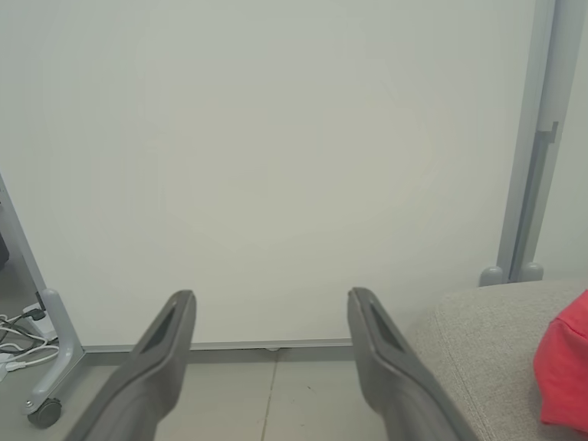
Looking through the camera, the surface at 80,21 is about 63 centimeters away.
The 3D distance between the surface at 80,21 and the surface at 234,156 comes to 33 centimeters.
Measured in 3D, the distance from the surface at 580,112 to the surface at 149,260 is 83 centimeters.
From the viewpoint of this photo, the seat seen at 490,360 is 36 centimeters away.
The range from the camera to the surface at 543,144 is 69 centimeters.
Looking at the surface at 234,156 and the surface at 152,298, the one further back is the surface at 152,298.
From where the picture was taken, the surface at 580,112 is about 67 centimeters away.
